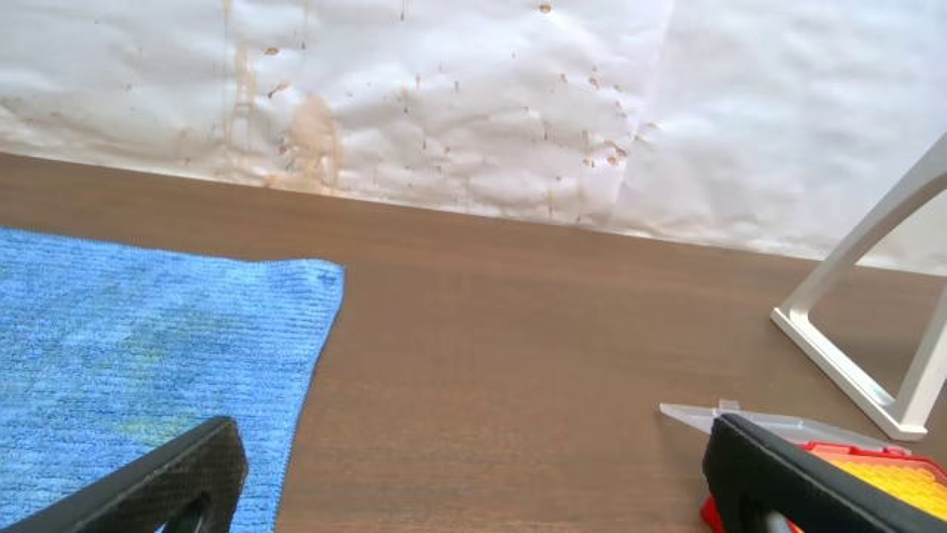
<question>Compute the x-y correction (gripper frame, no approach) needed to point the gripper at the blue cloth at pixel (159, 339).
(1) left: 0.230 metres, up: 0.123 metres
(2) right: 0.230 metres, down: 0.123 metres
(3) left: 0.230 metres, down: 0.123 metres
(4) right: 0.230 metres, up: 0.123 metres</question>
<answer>(3) left: 0.230 metres, down: 0.123 metres</answer>
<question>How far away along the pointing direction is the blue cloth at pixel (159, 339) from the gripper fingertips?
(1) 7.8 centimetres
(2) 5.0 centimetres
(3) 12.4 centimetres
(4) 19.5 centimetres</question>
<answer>(4) 19.5 centimetres</answer>
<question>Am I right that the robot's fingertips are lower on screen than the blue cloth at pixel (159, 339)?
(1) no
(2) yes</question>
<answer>(2) yes</answer>
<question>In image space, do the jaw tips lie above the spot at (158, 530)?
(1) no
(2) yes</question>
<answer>(2) yes</answer>
